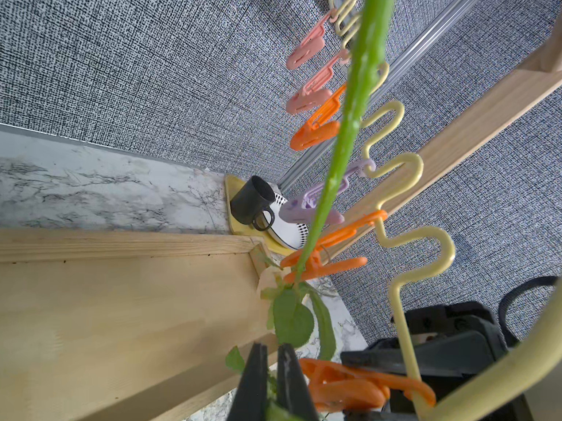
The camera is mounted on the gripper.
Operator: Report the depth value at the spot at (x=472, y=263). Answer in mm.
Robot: 670 mm or so.
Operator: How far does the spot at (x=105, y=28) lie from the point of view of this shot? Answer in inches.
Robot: The camera is 14.2 in from the spot at (x=105, y=28).
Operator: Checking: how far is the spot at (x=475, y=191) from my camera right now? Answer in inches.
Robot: 26.5 in or so.
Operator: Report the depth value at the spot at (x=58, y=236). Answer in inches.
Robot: 10.8 in or so.
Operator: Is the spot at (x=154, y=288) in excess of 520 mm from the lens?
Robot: no
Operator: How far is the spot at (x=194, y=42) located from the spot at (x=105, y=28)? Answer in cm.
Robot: Estimated: 13.8 cm.
